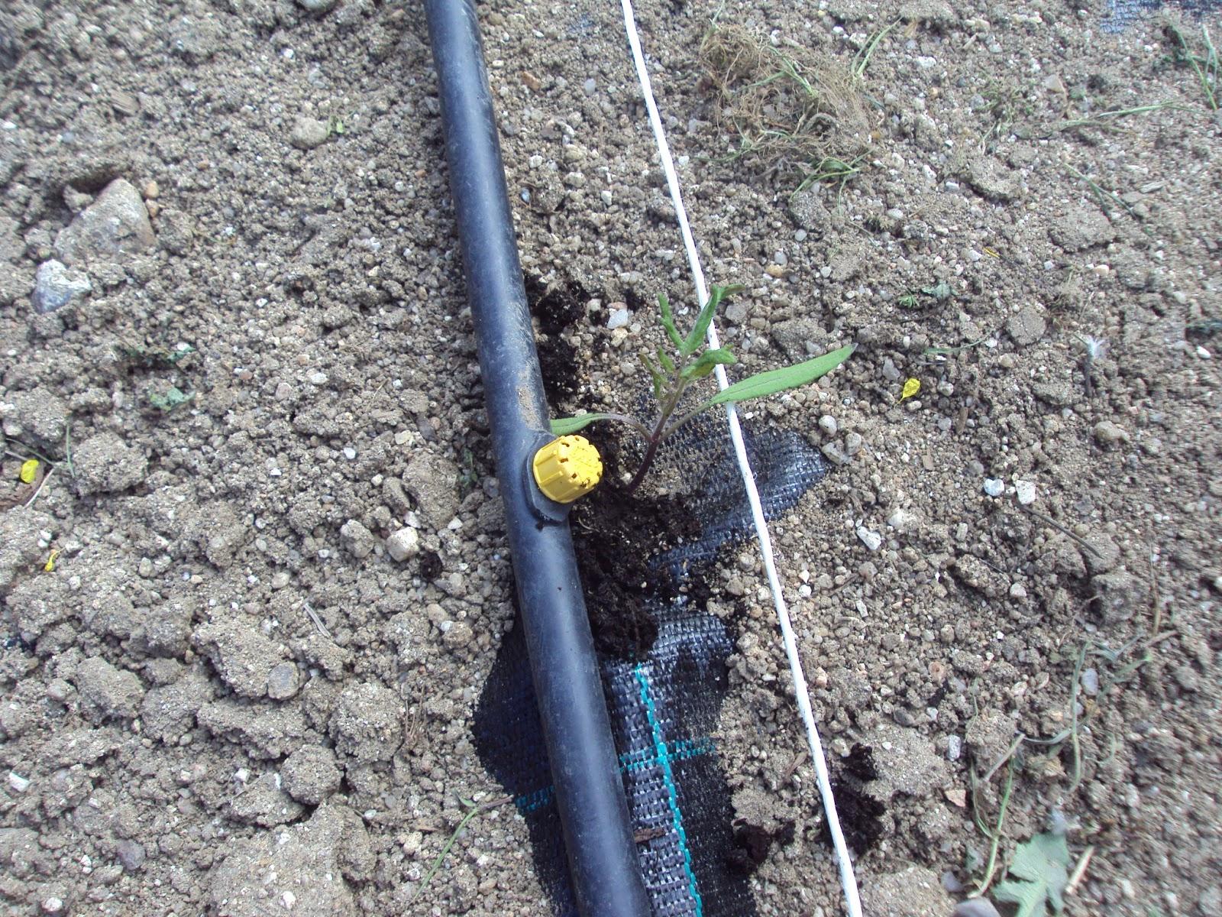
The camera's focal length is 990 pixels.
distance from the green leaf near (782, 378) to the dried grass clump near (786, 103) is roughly 12.7 cm
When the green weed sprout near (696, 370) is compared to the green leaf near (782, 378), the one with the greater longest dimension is the green weed sprout.
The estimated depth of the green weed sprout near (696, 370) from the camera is 26.5 cm.
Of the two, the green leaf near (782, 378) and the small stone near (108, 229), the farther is the small stone.
